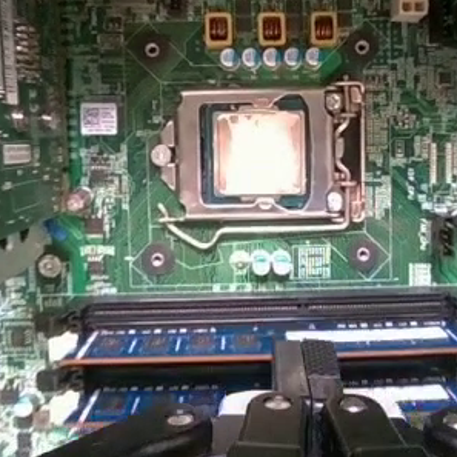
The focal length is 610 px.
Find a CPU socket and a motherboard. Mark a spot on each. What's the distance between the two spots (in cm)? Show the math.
CPU socket: at (273, 157), depth ≈ 21.5 cm
Motherboard: at (143, 57), depth ≈ 21.6 cm
Difference in the image plane ≈ 5.8 cm
Depth difference = 21.6 − 21.5 = 0.1 cm
Distance = √(difference in the image plane² + depth difference²) = √(5.8² + 0.1²) = 5.8 cm
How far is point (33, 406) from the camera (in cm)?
22.1
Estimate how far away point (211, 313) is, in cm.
21.8
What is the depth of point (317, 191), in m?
0.22
